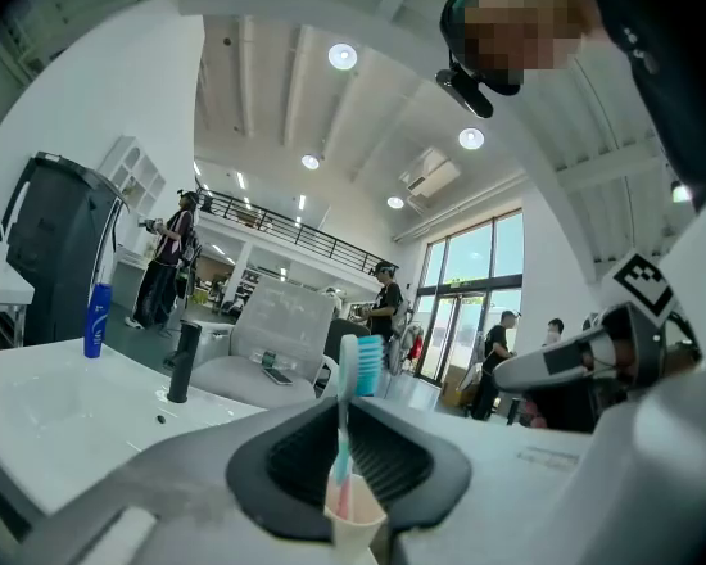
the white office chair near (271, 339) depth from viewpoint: 2.8 ft
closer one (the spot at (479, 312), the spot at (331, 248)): the spot at (479, 312)
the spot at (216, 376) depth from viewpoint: 1.7 ft
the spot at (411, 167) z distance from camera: 15.4 ft
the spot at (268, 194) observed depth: 21.2 ft
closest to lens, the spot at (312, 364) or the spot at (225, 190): the spot at (312, 364)
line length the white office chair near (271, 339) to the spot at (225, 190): 27.3 ft
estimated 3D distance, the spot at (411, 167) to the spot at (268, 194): 16.1 ft
